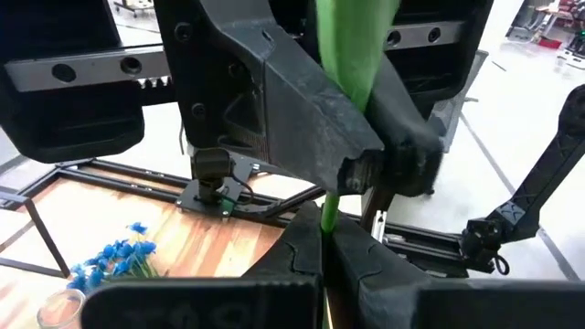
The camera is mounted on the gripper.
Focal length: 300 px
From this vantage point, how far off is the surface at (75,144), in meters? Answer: The camera is 0.110 meters from the surface at (75,144).
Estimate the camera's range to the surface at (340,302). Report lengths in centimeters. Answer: 7.5 centimeters or so.
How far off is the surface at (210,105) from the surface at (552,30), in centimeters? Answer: ~554.4 centimeters
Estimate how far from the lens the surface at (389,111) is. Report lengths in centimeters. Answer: Around 6.2 centimeters.
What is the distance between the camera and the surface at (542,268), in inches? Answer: Maybe 72.1 inches.
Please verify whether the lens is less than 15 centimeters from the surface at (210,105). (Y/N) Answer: Y
